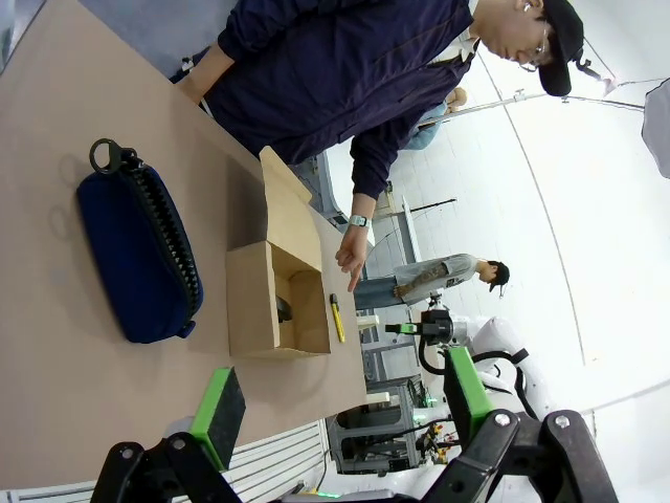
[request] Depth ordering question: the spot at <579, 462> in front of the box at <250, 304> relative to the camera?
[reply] yes
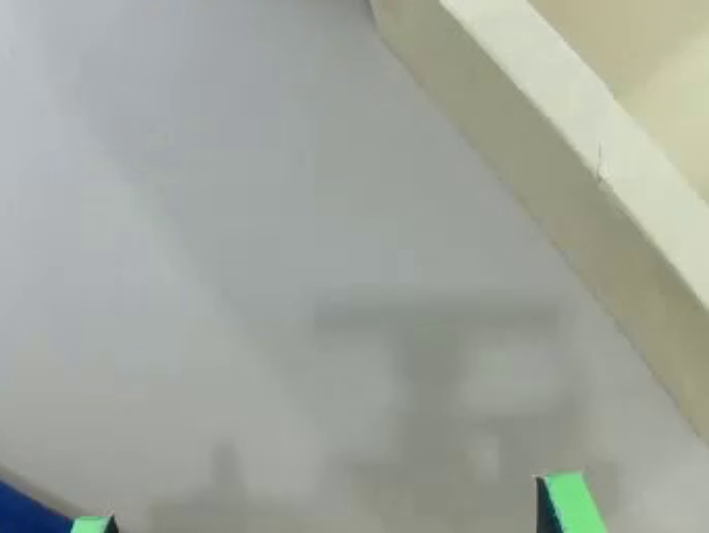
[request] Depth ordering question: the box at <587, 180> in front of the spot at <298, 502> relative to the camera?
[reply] yes
